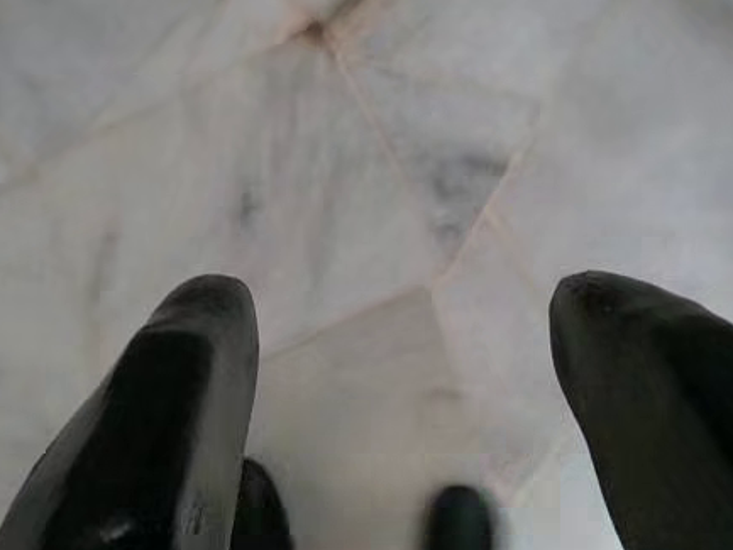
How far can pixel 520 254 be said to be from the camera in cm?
67.4

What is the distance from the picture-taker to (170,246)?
72.9cm

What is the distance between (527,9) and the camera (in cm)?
73.0

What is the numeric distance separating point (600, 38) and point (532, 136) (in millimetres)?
128

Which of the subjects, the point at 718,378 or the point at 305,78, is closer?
the point at 718,378

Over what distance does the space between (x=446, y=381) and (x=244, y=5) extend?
489 mm

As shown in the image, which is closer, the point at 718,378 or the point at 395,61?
the point at 718,378

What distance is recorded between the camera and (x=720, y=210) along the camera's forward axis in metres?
0.661

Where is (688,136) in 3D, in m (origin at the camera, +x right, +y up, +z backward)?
(0.310, 0.134, -0.679)

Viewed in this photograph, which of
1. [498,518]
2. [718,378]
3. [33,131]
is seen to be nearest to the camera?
[718,378]

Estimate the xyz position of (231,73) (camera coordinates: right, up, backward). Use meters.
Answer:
(-0.155, 0.230, -0.767)

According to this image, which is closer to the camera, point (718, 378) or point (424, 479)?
point (718, 378)

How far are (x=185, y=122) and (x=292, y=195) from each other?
16.2cm

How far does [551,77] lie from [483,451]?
37.9cm

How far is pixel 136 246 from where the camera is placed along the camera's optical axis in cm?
73.7

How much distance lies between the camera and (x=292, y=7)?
775 millimetres

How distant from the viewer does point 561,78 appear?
0.706 m

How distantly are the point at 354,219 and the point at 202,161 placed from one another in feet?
0.616

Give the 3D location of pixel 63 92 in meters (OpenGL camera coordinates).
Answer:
(-0.373, 0.225, -0.809)

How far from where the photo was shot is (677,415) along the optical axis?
0.229 ft

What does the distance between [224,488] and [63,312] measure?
739mm

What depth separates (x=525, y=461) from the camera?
63.7cm

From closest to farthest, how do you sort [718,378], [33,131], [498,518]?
[718,378]
[498,518]
[33,131]
